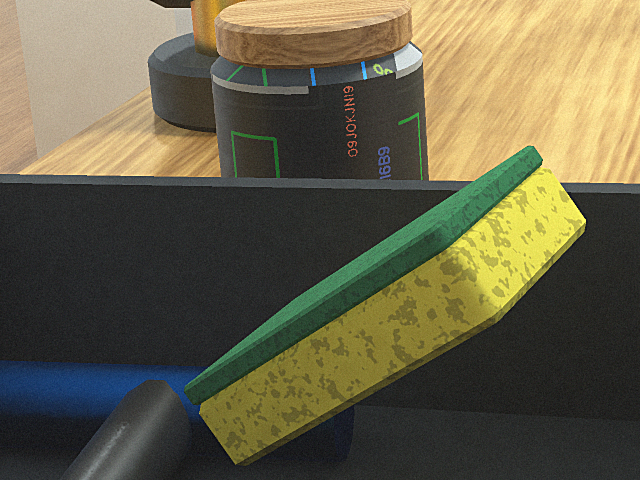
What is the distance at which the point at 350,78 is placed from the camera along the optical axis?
538 mm

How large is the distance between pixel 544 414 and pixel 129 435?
0.129m

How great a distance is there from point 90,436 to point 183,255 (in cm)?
6.5

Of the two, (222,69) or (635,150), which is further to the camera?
(635,150)

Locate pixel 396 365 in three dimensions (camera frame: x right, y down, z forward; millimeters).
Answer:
(18, 29, 359)

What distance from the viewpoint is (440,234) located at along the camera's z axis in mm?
341

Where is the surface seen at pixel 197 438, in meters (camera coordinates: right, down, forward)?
(-0.036, 0.058, 0.445)

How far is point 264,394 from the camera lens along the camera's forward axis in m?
0.382

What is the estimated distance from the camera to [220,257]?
477mm

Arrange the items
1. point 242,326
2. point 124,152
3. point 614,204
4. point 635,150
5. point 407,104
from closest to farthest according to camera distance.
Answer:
point 614,204 → point 242,326 → point 407,104 → point 635,150 → point 124,152

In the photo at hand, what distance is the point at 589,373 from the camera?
0.456 metres

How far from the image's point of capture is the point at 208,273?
480mm

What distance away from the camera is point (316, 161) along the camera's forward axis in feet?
1.788

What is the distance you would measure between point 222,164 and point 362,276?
228mm

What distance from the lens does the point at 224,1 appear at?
80.6cm

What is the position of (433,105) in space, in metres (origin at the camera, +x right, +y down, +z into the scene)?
(0.062, -0.073, 0.829)

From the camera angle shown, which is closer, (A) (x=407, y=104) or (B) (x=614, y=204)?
(B) (x=614, y=204)

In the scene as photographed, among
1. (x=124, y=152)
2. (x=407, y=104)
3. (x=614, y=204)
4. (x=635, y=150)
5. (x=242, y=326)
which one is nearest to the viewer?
(x=614, y=204)

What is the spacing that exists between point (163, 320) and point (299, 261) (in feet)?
0.172

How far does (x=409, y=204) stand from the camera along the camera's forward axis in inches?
17.85

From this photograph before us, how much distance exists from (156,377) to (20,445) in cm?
5.0

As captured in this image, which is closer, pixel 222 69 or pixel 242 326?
pixel 242 326

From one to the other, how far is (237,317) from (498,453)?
9.5 cm
